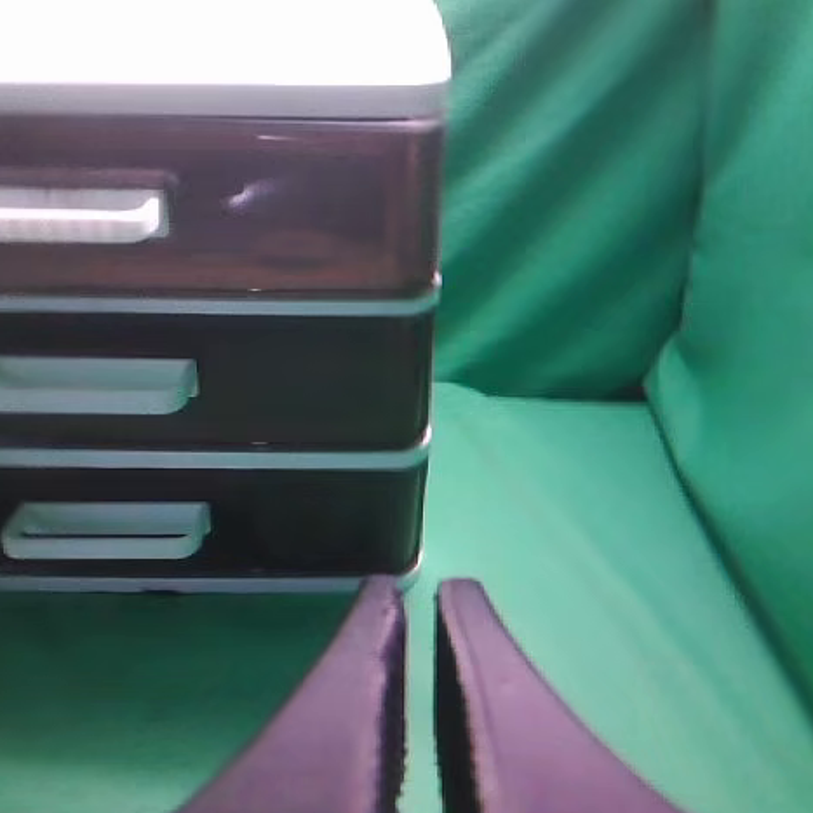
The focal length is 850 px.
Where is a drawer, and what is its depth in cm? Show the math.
Position in the image: (154, 204)
Edge pixels: (147, 295), (149, 115)
Size in the image = sqrt((149 - 147)**2 + (295 - 115)**2) = 180 px
True size ~ 7.9 cm
Distance = focal length * true size / size in the image = 850 * 7.9 / 180 = 37.3 cm
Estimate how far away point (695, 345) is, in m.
0.680
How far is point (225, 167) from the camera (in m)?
0.354
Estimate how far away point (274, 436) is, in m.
0.431
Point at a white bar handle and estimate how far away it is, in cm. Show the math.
Position in the image: (28, 215)
Edge pixels: (29, 186), (29, 242)
Size in the image = 242 - 186 = 56 px
True size ~ 2.3 cm
Distance = focal length * true size / size in the image = 850 * 2.3 / 56 = 34.9 cm
